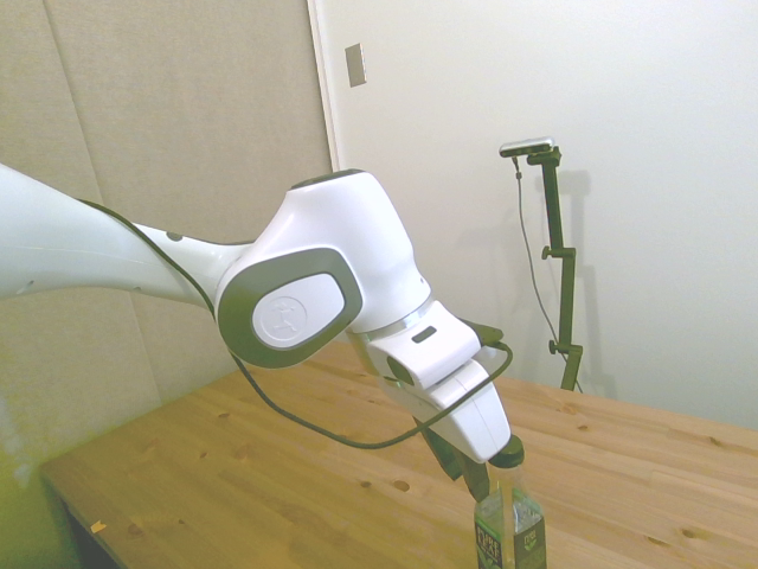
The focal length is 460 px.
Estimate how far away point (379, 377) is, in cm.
51.5
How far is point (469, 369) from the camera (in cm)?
36.5
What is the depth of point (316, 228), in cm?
35.6
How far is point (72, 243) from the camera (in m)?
0.355
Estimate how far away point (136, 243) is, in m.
0.404
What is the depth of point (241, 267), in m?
0.348
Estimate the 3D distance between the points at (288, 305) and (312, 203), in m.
0.082
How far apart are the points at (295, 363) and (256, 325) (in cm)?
4.7
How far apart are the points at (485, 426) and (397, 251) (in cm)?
15.4
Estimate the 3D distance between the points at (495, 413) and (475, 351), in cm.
5.1
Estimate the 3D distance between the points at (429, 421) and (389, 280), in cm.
14.5
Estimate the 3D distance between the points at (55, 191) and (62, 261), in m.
0.052
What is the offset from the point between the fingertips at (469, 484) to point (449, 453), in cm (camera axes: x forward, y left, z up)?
1.4, 1.9, 2.7
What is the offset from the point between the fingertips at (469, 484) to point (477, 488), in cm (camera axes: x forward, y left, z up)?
-3.9, 0.0, 1.2
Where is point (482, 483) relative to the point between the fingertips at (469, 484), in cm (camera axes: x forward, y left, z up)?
-3.7, -0.5, 1.7
